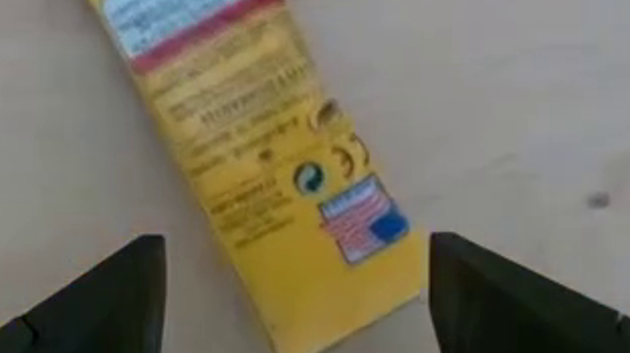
Camera-to-point at (283,118) range in cm?
Answer:
12.7 cm
Compute the depth of the point at (536,192) in camera coordinates. Measure in cm.
Answer:
16.5 cm
Could you estimate how far the point at (99,214) is from the camera in cm?
Answer:
13.4 cm
What's the distance from my viewpoint to the point at (441,27) in cm?
Answer:
16.0 cm
Along the viewing direction, how far away is the point at (293,69) in cm?
Answer:
12.8 cm
